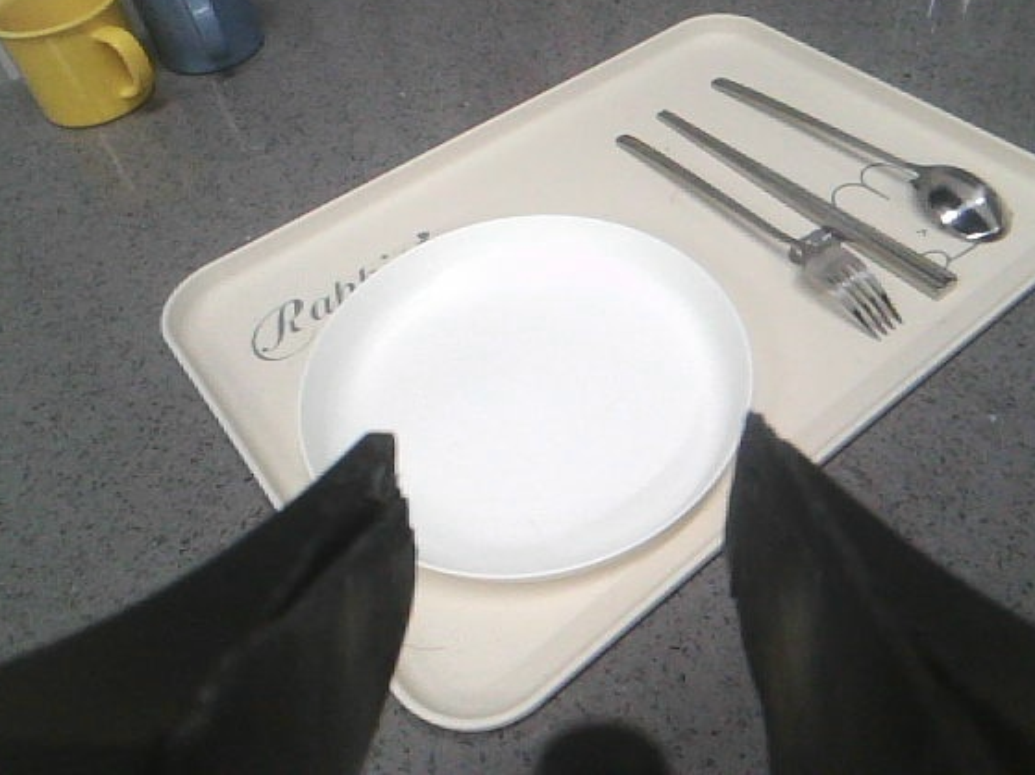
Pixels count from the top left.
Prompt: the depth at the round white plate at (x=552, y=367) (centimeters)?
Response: 39

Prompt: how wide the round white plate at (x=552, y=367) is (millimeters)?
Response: 178

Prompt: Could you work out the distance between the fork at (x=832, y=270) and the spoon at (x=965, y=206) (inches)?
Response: 3

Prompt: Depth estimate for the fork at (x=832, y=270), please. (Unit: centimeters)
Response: 40

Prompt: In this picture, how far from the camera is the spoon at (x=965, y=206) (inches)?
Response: 17

